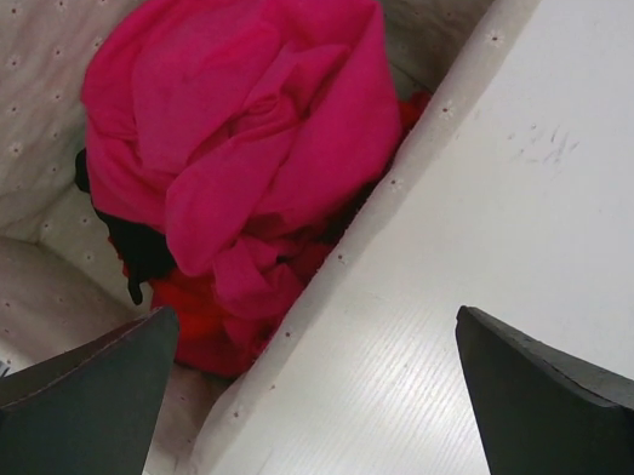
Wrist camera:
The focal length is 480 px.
Question: I'm trying to tell which is farther from the camera, the spot at pixel (623,34) or the spot at pixel (29,3).
Answer: The spot at pixel (623,34), it's more distant.

Question: How far away from the viewer does the spot at pixel (252,210) sit in inches?
Answer: Estimated at 10.4 inches.

Question: Determine the distance from the spot at pixel (633,447) to the spot at pixel (292,213). I need it in inches.
Answer: approx 8.5 inches

Question: Which sits in front relative to the camera, the spot at pixel (292,213) or the spot at pixel (633,447)?
Answer: The spot at pixel (633,447).

Question: Find the depth of the spot at pixel (256,264). I need it in inches.
Answer: It's 10.3 inches away.

